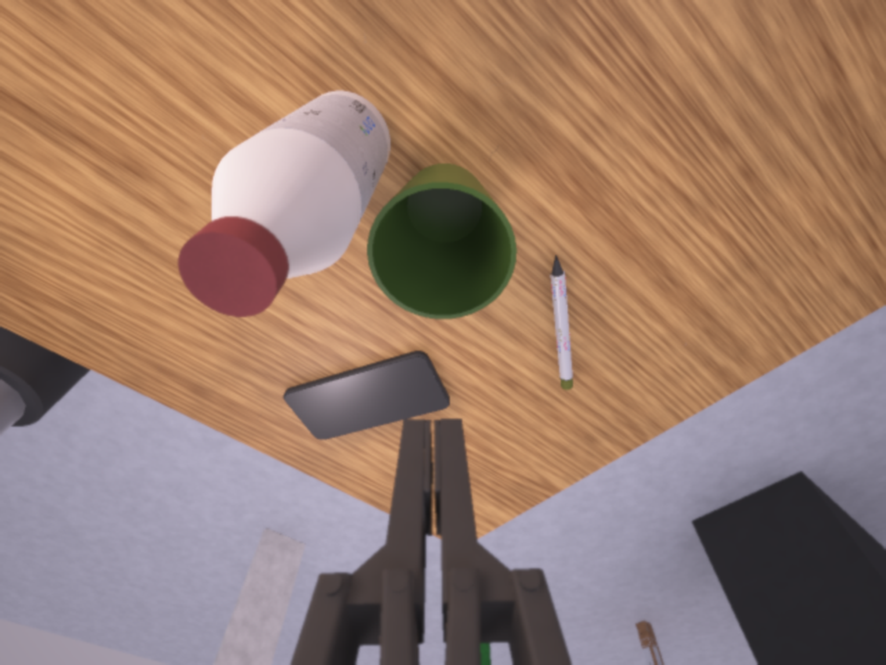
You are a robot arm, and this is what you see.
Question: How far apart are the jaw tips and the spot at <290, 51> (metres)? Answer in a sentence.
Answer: The Euclidean distance from the gripper fingertips to the spot at <290, 51> is 0.244 m.

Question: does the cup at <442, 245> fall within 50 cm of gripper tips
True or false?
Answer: true

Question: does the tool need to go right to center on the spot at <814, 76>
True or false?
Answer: true

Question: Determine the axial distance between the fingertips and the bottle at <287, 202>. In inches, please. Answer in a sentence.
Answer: The bottle at <287, 202> lies ahead of the gripper tips, along the gripper axis, by 2.1 in.

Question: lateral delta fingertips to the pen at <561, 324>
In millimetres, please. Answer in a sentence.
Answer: The sideways correction needed to align the end effector with the pen at <561, 324> is 100 mm right.

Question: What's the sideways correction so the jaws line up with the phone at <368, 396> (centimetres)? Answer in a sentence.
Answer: The side-to-side move that centers the gripper on the phone at <368, 396> is 6.3 cm left.

